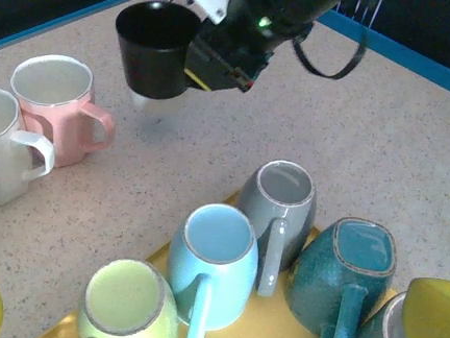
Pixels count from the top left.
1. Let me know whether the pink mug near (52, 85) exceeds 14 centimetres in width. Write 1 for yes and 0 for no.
0
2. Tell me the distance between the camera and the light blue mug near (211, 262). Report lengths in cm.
30.0
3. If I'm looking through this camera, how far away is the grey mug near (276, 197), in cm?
34.7
